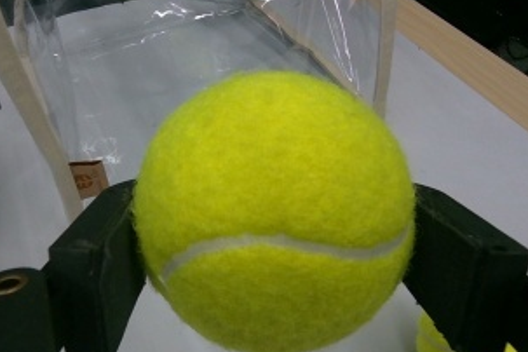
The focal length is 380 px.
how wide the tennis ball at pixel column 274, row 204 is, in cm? 5.4 cm
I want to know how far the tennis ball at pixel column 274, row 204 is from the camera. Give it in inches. 2.4 in
